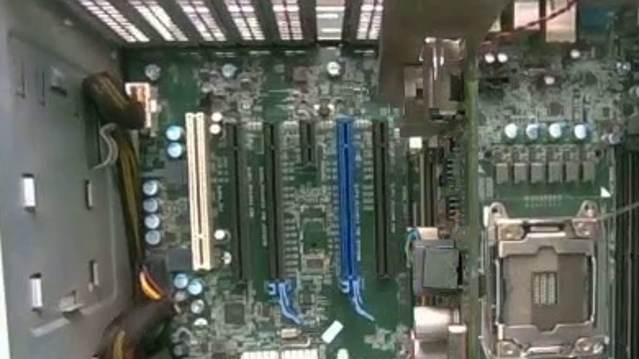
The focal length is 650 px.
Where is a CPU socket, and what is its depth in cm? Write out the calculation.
Position in the image: (544, 310)
Endpoints: (543, 219), (546, 358)
Size in pixels = √((546 - 543)² + (358 - 219)²) = 139 px
True size ≈ 8.3 cm
Depth = focal length × true size / size in pixels = 650 × 8.3 / 139 = 38.8 cm
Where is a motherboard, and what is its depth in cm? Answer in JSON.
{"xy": [300, 218], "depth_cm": 37.1}
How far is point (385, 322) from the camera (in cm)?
37.9
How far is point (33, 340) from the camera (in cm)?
24.3
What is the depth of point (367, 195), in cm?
37.2
